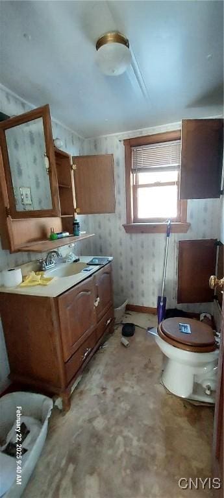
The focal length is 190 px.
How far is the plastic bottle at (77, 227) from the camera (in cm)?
195.9
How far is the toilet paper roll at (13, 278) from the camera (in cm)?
126.1
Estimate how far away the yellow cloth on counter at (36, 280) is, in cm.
132.9
